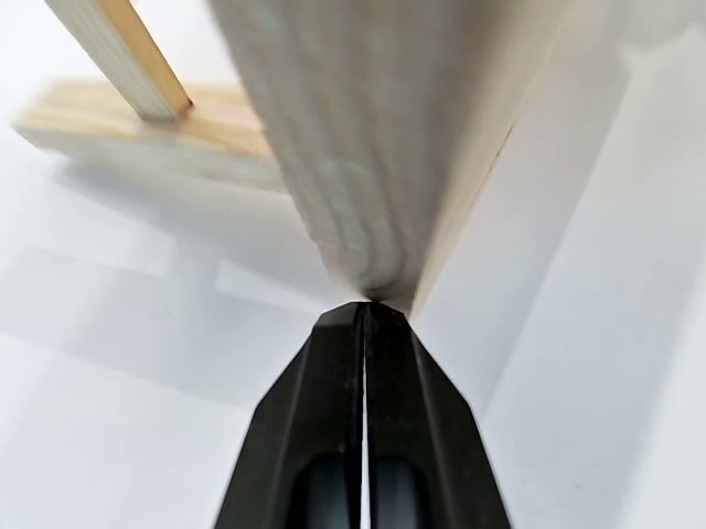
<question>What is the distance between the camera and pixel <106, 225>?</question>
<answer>7.4in</answer>
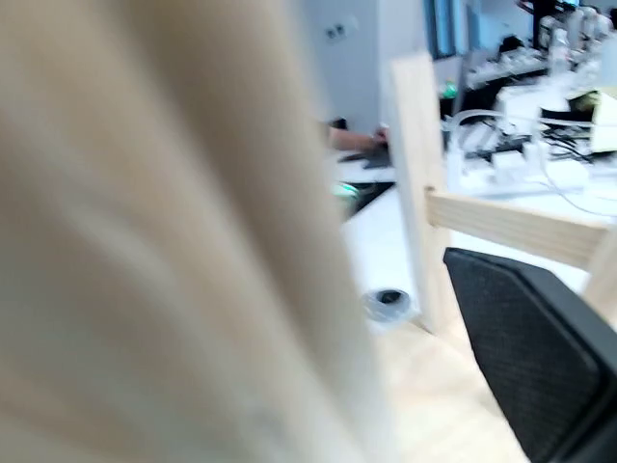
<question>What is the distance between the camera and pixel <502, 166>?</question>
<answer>18.8in</answer>
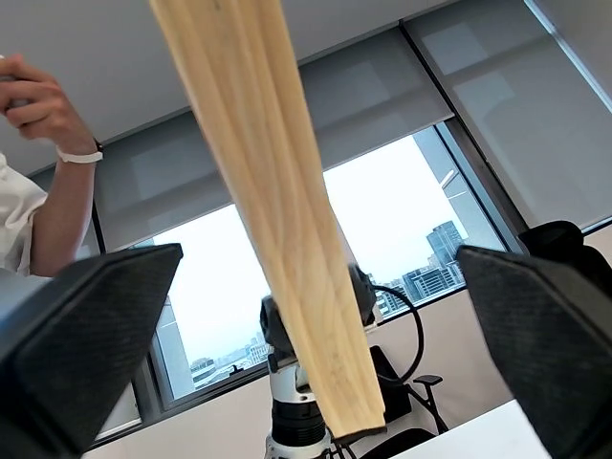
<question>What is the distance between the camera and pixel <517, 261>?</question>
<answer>2.6in</answer>
